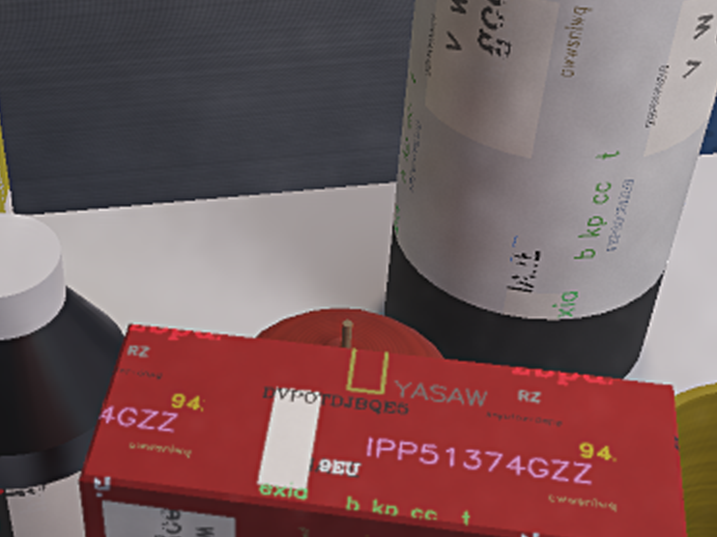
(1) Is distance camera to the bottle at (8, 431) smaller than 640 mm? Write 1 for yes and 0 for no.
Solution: 1
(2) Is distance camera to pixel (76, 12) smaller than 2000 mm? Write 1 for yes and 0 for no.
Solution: 1
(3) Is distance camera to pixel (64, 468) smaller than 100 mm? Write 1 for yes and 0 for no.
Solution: 0
